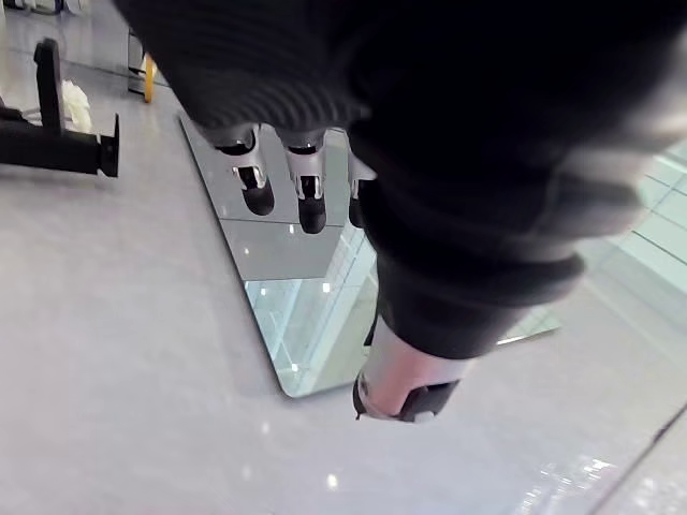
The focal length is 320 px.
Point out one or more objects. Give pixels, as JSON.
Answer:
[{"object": "wall mirror", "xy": [311, 290]}]

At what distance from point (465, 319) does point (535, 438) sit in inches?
18.08

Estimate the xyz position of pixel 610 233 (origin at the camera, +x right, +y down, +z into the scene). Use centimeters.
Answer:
(4.9, -0.6, 6.2)

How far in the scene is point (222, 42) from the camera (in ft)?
0.211

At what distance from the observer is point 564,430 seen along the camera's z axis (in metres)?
0.448

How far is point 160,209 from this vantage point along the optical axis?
450 millimetres

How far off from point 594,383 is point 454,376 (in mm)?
614

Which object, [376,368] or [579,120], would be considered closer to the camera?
[579,120]

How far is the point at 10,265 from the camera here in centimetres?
29.7

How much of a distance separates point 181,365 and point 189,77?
29.0 cm

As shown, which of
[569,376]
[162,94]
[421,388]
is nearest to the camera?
[421,388]

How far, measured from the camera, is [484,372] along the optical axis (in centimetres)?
47.0

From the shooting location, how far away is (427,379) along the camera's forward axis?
3.58 inches

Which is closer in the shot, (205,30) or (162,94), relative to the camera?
(205,30)

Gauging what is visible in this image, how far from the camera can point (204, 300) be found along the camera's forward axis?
368mm

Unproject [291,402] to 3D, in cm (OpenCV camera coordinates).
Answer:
(-6.2, 13.6, 32.2)

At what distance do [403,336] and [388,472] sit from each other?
293 mm

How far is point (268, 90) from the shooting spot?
76mm
